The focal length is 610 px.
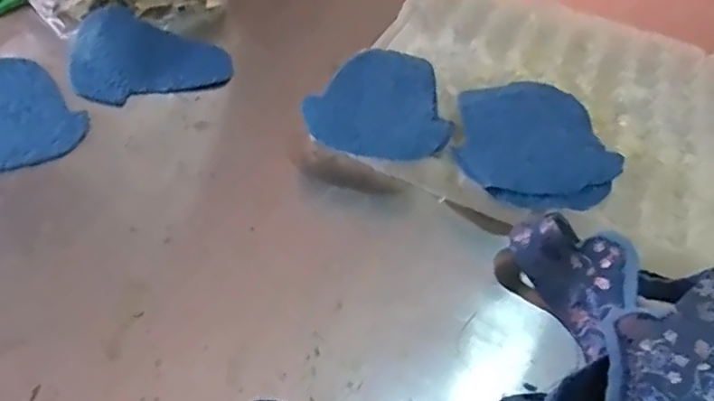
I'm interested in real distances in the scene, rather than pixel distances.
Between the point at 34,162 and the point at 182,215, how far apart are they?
0.142 m

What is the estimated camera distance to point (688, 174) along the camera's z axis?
0.571 meters

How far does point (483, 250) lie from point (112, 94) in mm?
383

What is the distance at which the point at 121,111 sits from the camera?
0.580 metres

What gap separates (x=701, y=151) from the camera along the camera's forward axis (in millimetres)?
598

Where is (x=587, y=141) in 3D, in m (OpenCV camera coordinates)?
(0.210, -0.054, 0.551)

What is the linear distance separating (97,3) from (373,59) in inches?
12.21

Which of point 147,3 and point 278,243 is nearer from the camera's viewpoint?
point 278,243

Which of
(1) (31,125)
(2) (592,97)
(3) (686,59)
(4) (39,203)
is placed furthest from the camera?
(3) (686,59)

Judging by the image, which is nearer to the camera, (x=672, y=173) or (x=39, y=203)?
(x=39, y=203)

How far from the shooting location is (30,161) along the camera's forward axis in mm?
518

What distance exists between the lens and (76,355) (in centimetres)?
39.9

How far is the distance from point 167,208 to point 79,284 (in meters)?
0.092

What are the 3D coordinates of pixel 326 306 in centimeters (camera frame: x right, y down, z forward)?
(-2.2, 7.8, 44.7)

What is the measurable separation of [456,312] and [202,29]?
0.474 meters

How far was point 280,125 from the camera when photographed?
2.027 ft

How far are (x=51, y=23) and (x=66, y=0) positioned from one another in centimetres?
3.7

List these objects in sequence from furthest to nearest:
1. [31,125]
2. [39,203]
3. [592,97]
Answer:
[592,97], [31,125], [39,203]

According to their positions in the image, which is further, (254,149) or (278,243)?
(254,149)

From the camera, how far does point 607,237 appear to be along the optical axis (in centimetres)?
44.7

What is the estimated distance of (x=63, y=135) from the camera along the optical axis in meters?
0.542

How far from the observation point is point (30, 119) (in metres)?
0.551

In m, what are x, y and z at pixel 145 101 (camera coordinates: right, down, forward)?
(-0.206, -0.096, 0.591)
